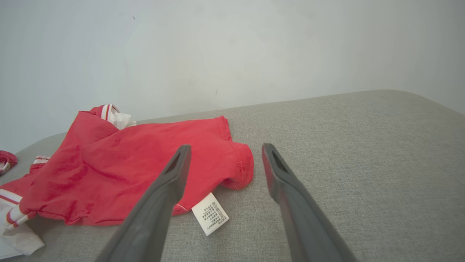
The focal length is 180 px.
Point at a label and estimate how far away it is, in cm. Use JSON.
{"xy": [209, 212], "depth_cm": 17.7}
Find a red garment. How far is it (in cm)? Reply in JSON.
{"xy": [84, 188], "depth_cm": 23.8}
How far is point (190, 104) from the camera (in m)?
0.614
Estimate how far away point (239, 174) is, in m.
0.191
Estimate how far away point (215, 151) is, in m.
0.215
